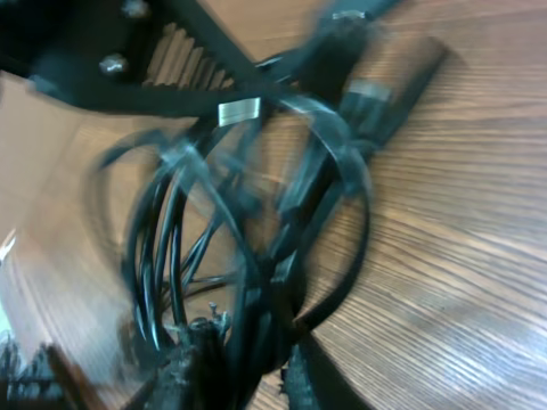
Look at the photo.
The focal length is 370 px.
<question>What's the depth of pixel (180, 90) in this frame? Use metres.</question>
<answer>0.144m</answer>
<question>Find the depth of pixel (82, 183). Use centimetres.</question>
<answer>74.9cm</answer>
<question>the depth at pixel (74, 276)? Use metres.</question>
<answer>0.625m</answer>
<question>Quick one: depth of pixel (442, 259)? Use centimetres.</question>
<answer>30.0cm</answer>
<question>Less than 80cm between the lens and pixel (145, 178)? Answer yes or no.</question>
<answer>yes</answer>
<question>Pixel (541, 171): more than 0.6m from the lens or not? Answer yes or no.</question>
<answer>no</answer>
